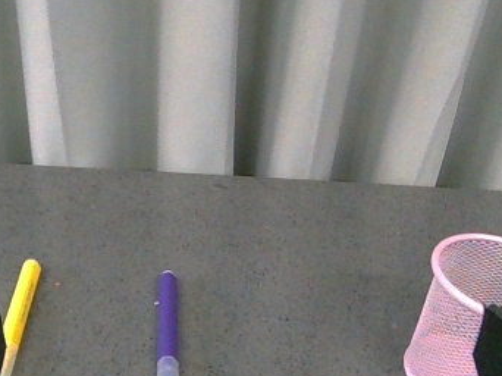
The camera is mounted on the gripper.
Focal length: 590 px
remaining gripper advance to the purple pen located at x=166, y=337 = 25.1 centimeters
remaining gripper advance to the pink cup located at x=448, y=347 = 20.3 centimeters
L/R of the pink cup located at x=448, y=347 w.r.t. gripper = right
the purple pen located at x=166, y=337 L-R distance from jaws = left by 1.9 centimeters
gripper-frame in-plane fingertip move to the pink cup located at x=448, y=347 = right by 16.5 centimeters, down by 19.9 centimeters
